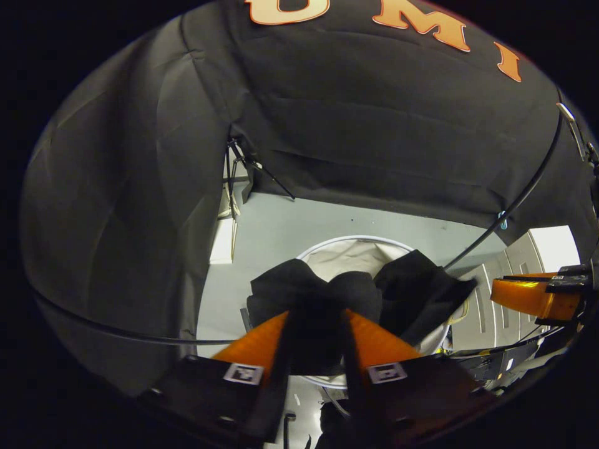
The real-world distance between the surface at 221,234 and the hamper seen at 354,252 is approximately 28 inches.
Seen from the camera, the hamper seen at 354,252 lies at a depth of 18 inches.
The surface at 344,224 lies at a distance from the surface at 399,255 of about 23 inches.
The camera is separated from the surface at 344,224 by 39 inches.
The depth of the surface at 412,130 is 24 inches.
The surface at 221,234 has a depth from the camera of 37 inches.
The surface at 336,207 is at a depth of 41 inches.
